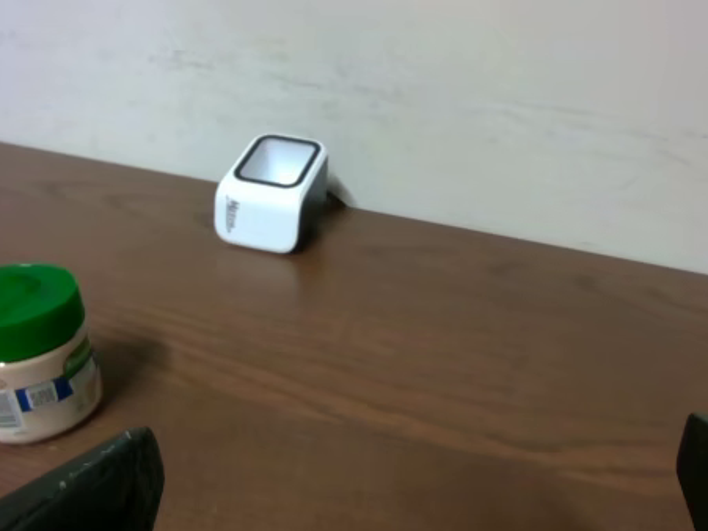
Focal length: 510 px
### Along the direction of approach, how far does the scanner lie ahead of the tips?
The fingertips would come level with the scanner after a forward move of 40.6 centimeters.

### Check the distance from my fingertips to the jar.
Right now, the jar is 25.8 centimeters from the gripper tips.

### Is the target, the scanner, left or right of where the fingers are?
To reach the scanner, the hand has to go left.

